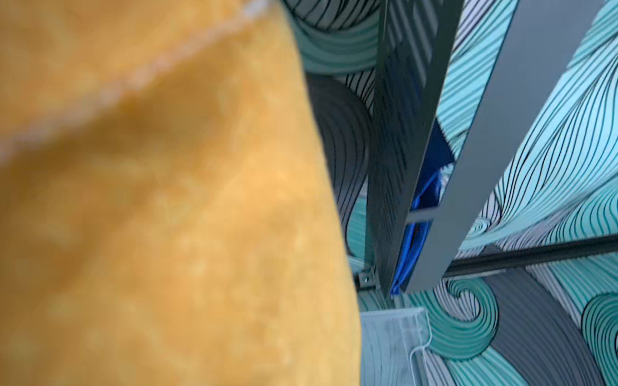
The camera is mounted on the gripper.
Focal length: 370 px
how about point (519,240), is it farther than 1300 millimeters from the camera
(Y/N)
N
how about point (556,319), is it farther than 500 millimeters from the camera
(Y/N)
Y
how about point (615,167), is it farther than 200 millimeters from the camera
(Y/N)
Y
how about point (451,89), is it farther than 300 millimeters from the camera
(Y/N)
Y
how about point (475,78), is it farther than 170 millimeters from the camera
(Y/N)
Y
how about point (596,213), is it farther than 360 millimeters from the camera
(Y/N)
Y
